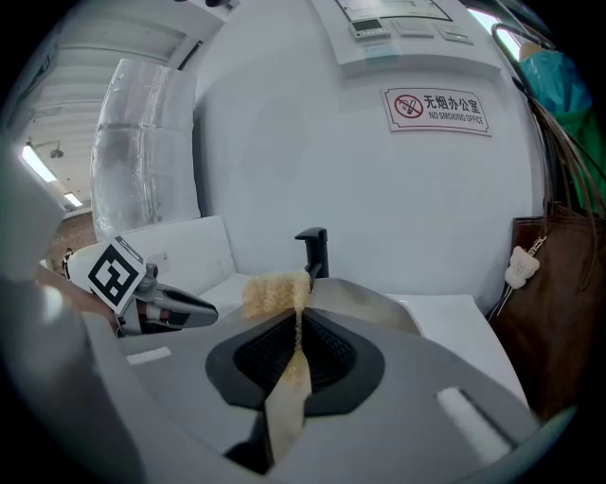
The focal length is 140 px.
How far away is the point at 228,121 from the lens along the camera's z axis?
39.9cm

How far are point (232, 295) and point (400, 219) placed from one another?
0.471 meters

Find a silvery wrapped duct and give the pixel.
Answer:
[142, 152]

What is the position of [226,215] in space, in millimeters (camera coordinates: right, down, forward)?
(-277, -94, 490)

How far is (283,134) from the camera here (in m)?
0.334

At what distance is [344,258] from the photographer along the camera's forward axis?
0.346 meters

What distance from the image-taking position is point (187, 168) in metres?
0.414

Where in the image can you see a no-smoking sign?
(437,111)

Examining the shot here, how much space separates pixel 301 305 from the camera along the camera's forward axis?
0.105 m

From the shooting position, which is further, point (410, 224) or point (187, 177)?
point (187, 177)

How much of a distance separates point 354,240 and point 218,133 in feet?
2.034

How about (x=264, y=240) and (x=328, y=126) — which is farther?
(x=264, y=240)

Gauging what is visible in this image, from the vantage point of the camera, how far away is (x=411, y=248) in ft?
0.883

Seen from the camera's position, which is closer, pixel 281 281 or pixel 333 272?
pixel 281 281

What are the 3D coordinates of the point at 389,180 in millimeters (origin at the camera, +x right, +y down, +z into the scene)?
(185, -127, 260)

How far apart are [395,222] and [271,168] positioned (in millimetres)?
345

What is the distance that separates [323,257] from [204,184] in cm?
59.2

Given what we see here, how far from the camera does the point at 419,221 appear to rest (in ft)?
0.820

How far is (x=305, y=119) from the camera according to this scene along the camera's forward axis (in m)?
0.300
